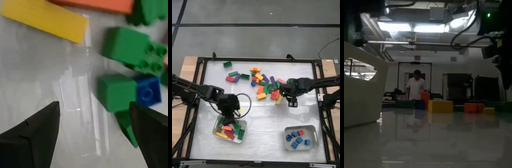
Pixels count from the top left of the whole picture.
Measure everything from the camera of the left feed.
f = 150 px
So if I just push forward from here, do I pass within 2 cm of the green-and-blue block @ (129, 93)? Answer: no
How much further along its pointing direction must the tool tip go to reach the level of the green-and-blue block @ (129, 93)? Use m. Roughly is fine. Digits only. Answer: 0.04
